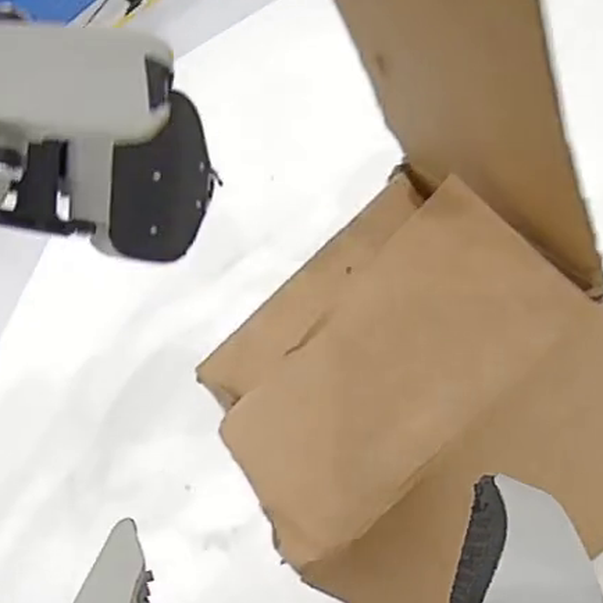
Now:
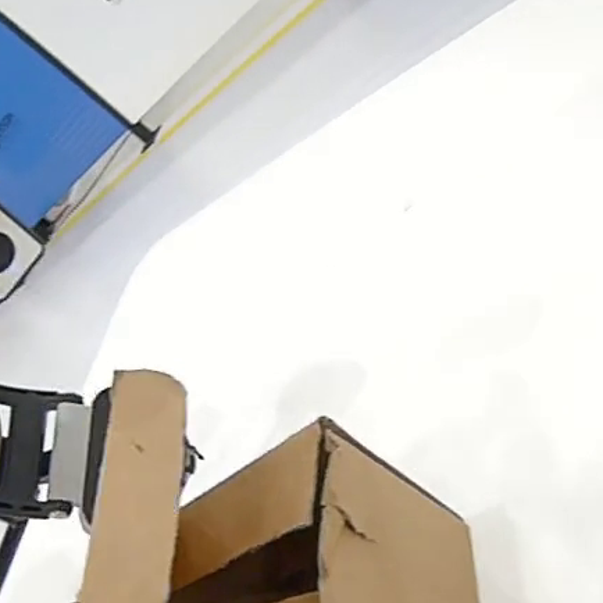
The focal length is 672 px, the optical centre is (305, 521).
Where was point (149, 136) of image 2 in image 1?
out of view
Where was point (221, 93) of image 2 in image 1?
out of view
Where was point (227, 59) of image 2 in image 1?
out of view
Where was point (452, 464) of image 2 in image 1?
hidden
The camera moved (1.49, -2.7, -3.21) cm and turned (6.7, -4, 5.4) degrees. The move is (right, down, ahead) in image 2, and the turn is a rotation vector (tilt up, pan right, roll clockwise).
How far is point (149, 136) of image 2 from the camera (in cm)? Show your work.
In image 1: out of view, so can't triangulate
Depth ≈ 303.6 cm
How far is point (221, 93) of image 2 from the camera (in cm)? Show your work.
In image 1: out of view, so can't triangulate
Depth ≈ 270.2 cm
